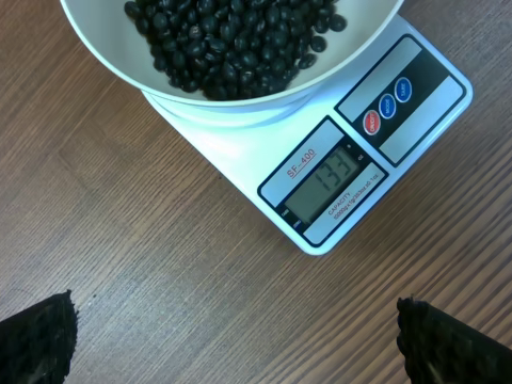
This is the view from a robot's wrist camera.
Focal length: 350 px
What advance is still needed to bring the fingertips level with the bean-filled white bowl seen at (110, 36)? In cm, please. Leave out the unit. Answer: 12.5
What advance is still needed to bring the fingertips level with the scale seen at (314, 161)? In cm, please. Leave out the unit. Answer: 13.8
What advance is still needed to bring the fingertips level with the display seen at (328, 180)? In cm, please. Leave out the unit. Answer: 13.3
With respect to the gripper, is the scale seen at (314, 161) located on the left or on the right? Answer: right
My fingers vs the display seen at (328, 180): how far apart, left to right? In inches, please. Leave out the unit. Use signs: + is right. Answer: 2.1
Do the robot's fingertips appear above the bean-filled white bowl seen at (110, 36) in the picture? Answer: no
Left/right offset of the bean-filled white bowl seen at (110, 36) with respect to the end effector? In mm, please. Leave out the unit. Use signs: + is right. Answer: -70
